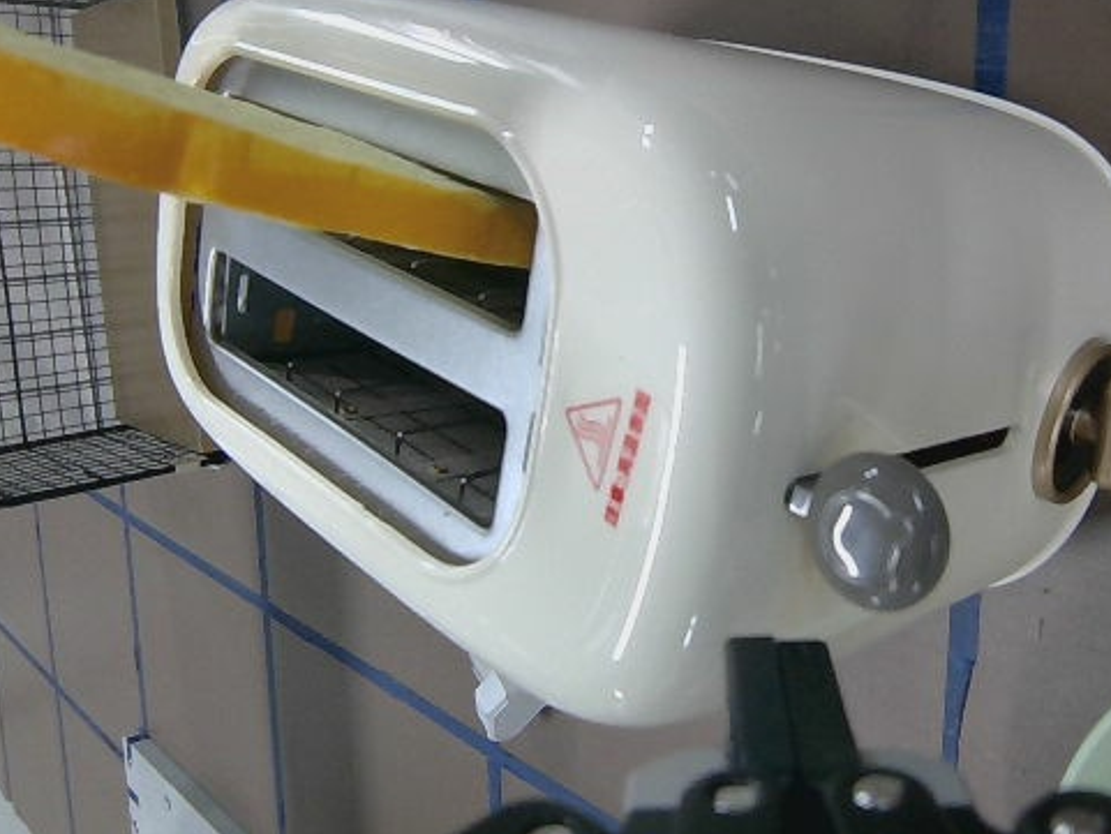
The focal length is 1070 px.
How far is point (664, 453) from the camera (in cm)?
17.3
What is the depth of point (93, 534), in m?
0.907
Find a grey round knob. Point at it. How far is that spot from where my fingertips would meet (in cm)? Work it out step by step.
Where the fingertips would meet: pixel (776, 705), depth: about 16.0 cm
Grey round knob: pixel (883, 530), depth: about 16.5 cm
Ahead = object depth - fingertip depth = 16.5 - 16.0 = 0.5 cm
Right of the fingertips: about 1.7 cm
Down from the fingertips: about -2.5 cm
Total distance = sqrt(ahead^2 + right^2 + down^2) = sqrt(0.5^2 + 1.7^2 + (-2.5)^2) = 3.1 cm
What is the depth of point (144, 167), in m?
0.170
